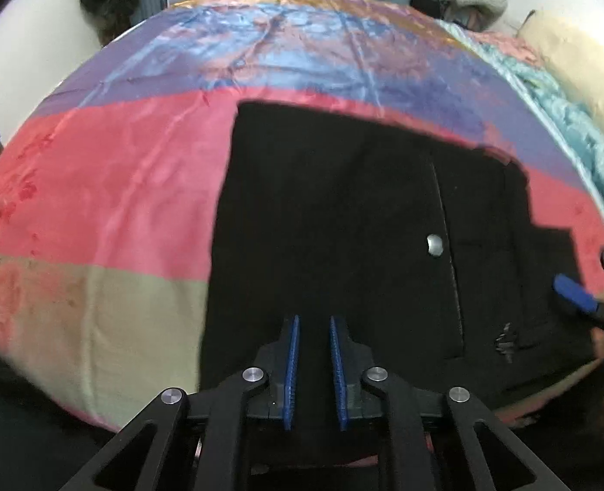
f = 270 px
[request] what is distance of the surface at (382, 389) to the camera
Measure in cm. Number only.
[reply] 6.8
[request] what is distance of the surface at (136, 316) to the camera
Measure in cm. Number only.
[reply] 14.5
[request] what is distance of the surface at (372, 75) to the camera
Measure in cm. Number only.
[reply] 37.3
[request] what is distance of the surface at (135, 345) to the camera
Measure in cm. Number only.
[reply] 13.6
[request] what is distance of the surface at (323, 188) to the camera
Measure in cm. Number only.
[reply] 18.1
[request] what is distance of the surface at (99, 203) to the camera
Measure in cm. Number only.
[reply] 18.7
